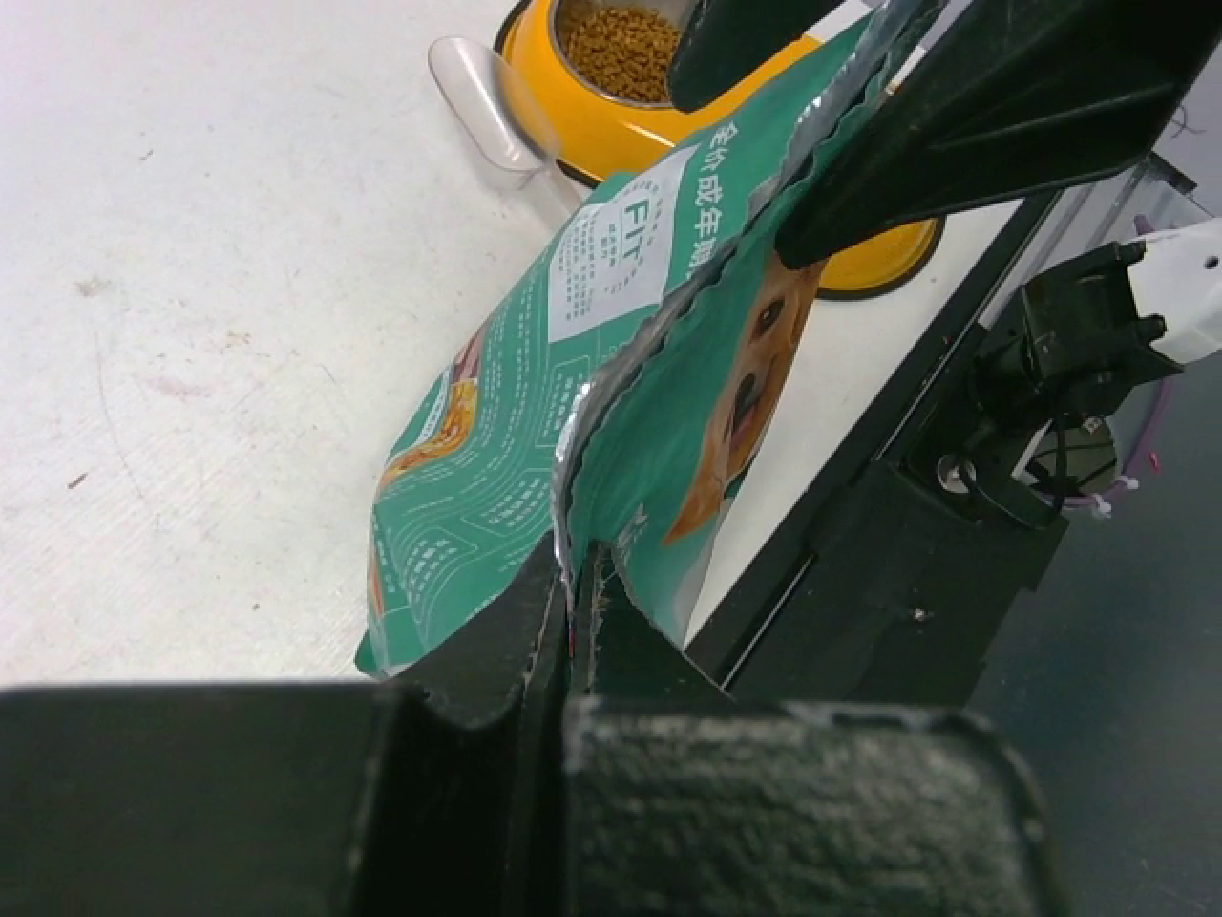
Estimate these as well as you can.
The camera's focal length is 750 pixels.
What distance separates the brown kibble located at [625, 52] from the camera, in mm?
577 millimeters
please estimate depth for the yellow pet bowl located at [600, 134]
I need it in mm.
534 millimeters
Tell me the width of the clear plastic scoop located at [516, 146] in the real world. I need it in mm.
58 millimeters
